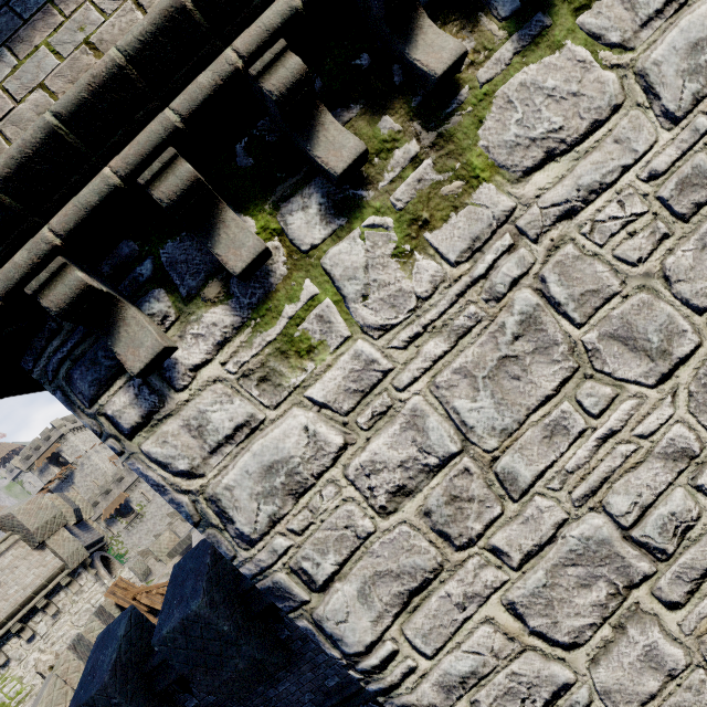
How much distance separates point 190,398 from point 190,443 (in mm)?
345

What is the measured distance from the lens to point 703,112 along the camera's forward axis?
110 inches

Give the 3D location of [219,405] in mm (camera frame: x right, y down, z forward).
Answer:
(-1020, 399, 2686)

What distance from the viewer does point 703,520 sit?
2.90 meters

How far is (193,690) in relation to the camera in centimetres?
654

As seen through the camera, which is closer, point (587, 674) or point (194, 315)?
point (194, 315)

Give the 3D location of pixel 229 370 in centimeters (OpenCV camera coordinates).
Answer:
(-94, 13, 268)

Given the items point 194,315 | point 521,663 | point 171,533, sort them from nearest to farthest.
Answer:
1. point 194,315
2. point 521,663
3. point 171,533

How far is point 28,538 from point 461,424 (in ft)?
67.4

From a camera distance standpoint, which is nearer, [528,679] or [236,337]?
[236,337]

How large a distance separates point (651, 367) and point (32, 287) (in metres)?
4.50

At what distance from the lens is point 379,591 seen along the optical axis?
2.79 metres

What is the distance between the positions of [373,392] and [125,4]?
2.90 m

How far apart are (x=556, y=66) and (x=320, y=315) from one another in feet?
8.64

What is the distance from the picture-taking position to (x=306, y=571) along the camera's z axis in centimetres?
276

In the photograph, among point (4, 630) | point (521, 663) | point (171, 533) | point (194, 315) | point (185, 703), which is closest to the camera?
point (194, 315)

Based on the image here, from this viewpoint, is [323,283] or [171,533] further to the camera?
[171,533]

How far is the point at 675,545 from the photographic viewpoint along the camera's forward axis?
289 centimetres

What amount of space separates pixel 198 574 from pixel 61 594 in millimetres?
15430

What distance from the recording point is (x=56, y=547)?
1547cm

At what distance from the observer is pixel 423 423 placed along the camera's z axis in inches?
109

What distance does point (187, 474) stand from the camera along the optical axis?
2689mm

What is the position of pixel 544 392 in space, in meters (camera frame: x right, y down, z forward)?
(1.51, 0.31, 2.80)
